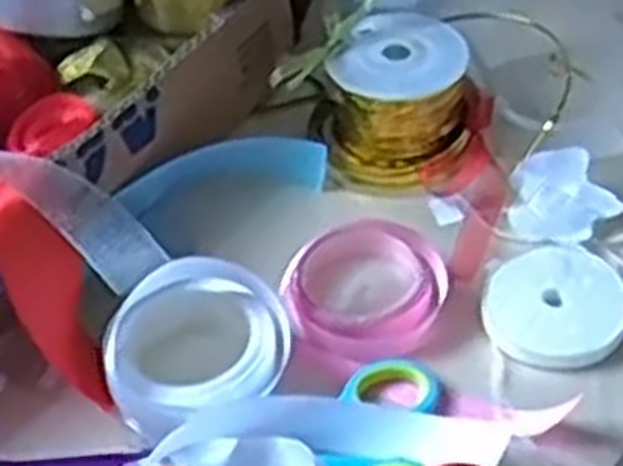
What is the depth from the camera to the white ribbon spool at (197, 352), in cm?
46.1
